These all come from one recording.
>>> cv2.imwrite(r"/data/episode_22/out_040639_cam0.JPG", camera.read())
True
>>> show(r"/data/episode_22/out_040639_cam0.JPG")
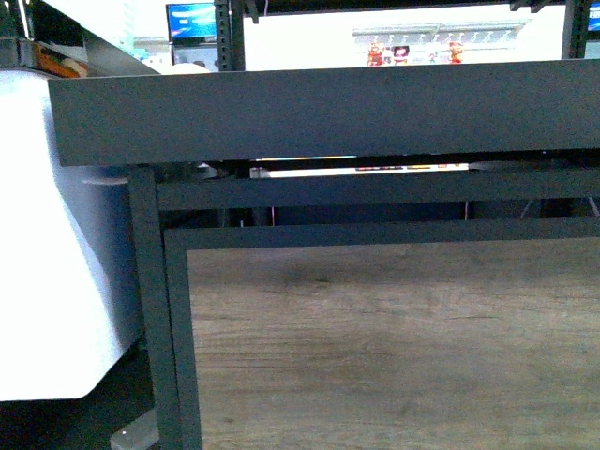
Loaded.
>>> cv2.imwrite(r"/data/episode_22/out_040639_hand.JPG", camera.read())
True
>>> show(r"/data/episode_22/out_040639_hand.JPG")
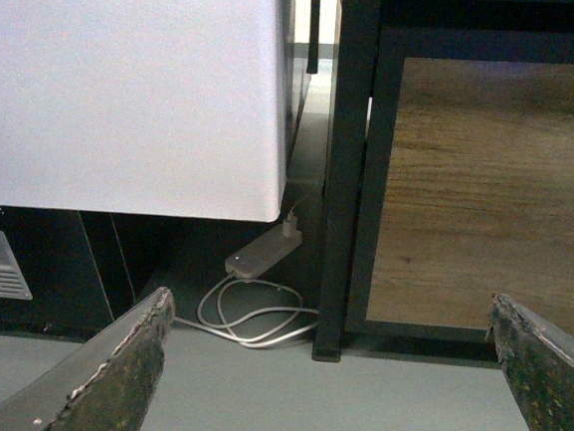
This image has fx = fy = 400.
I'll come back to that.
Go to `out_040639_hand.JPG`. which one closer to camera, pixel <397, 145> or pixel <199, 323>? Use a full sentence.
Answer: Out of pixel <397, 145> and pixel <199, 323>, closest to the camera is pixel <397, 145>.
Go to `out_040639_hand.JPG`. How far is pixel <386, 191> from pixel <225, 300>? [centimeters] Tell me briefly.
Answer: From pixel <386, 191> to pixel <225, 300> it is 48.0 cm.
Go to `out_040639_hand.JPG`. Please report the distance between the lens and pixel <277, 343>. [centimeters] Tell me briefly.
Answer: The camera sees pixel <277, 343> at a depth of 77.5 cm.
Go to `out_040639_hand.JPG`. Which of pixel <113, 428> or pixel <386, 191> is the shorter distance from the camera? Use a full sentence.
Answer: Between pixel <113, 428> and pixel <386, 191>, the one more in the foreground is pixel <113, 428>.
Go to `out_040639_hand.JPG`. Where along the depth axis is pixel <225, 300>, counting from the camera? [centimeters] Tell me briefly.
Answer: The depth at pixel <225, 300> is 86.1 cm.
